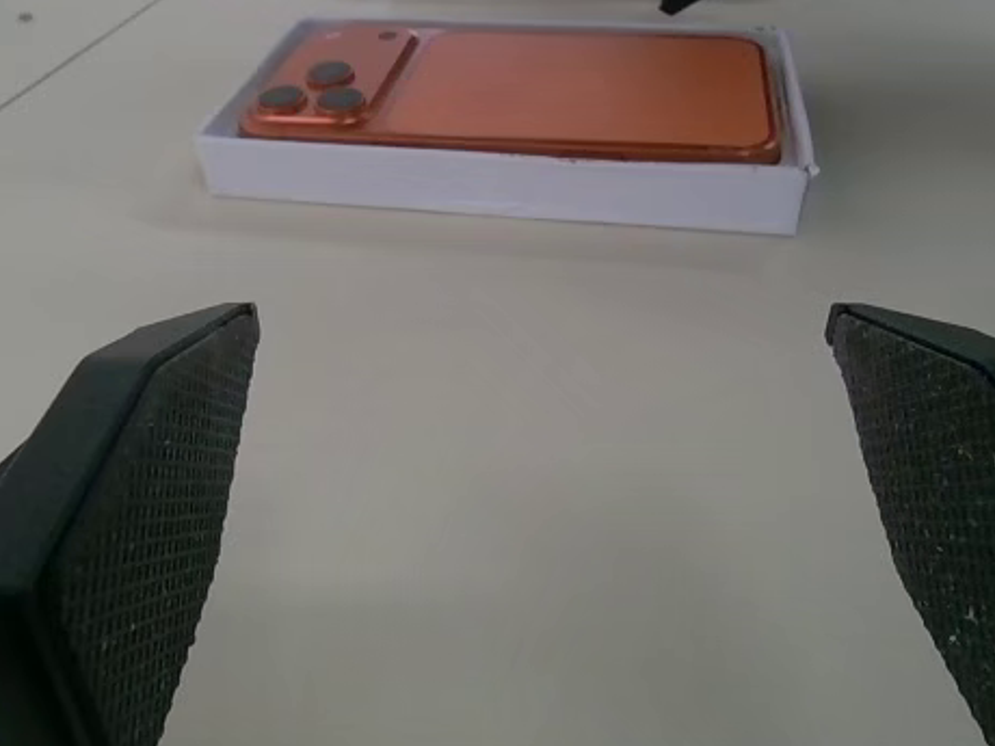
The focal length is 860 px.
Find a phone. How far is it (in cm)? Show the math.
Pixel: (487, 89)
Opposite edges: (264, 80), (778, 101)
Size in pixels = √((778 - 264)² + (101 - 80)²) = 514 px
Physical size ≈ 15.6 cm
Depth = focal length · physical size / size in pixels = 860 · 15.6 / 514 = 26.1 cm
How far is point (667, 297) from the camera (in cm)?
21.1
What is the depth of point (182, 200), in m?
0.263
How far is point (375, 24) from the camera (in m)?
0.301
